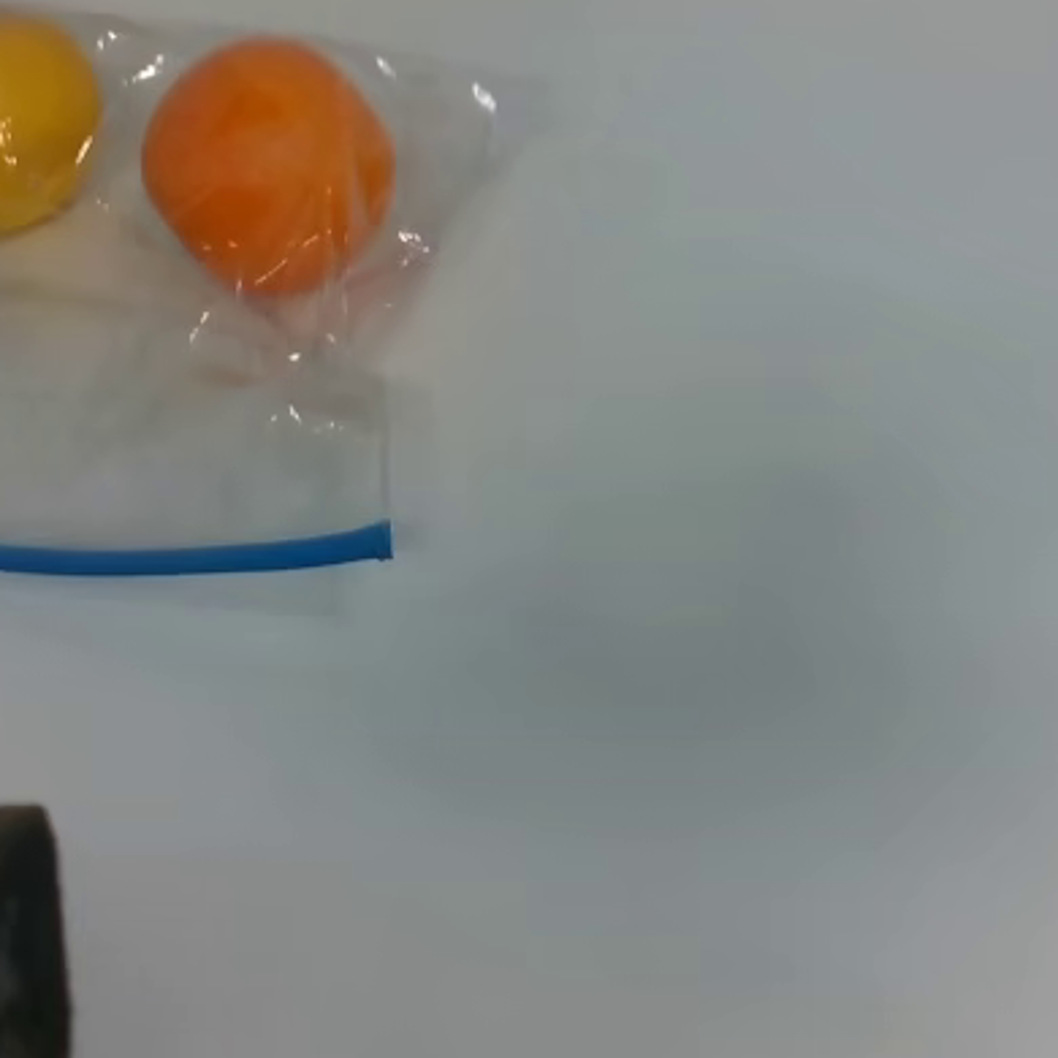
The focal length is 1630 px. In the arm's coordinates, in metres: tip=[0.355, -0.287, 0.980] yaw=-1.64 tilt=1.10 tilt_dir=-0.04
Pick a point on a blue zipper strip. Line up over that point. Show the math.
Blue zipper strip: pixel (25, 552)
Going straight down, the gripper lands: below the image
Gap right in the image ~ -0.157 m
Gap up in the image ~ 0.236 m
Image right, in the arm's axes = (cos(yaw), sin(yaw)) = (cos(-1.64), sin(-1.64)) = (-0.069, -0.998)
Image up, in the arm's axes = (-sin(yaw), cos(yaw)) = (0.998, -0.069)
Move = gap right * image right + gap up * image up = -0.157 * (-0.069, -0.998) + 0.236 * (0.998, -0.069) = (0.246, 0.140) m
Target = tip + move = (0.355, -0.287) + (0.246, 0.140) = (0.601, -0.147) m
Length of the move = sqrt(0.246**2 + 0.140**2) = 0.283 m
Lined up before moving (within 0.02 m)? 0.283 >= 0.02, so no
